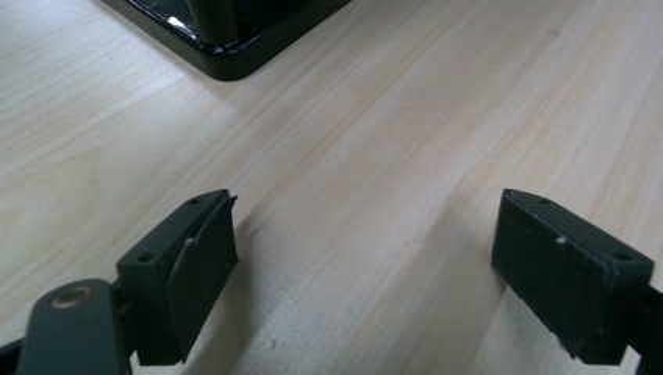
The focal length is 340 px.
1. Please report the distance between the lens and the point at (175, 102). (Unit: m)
0.131 metres
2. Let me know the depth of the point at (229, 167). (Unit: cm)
11.8 centimetres
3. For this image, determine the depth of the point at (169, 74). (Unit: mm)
139 millimetres
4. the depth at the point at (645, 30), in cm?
15.6 centimetres
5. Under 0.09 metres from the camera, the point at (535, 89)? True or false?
false
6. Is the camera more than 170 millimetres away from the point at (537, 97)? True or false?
false
